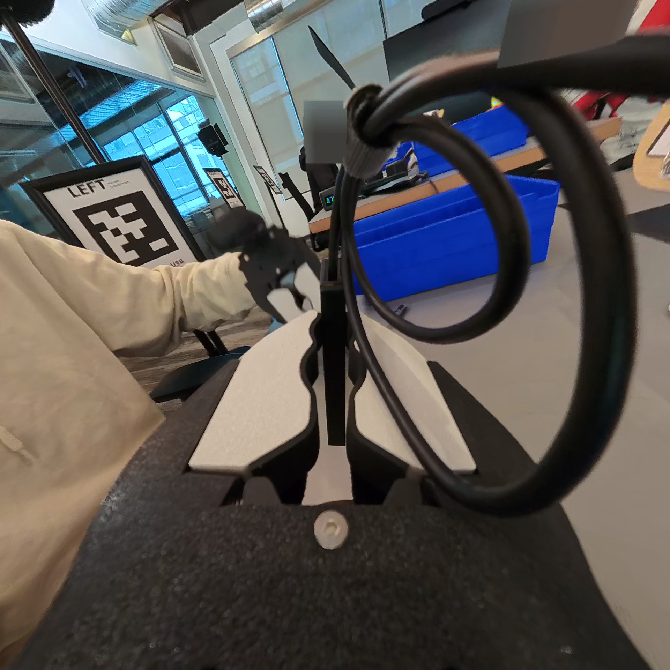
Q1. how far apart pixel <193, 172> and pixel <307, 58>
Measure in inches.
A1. 95.2 in

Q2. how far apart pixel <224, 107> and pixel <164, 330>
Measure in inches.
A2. 206.0 in

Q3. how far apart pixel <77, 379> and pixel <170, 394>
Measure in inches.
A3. 7.4 in

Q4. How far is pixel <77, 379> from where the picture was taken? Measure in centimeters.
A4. 35.5 cm

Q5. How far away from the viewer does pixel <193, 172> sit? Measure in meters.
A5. 4.634 m

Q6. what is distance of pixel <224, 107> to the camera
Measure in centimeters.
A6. 422.4 cm

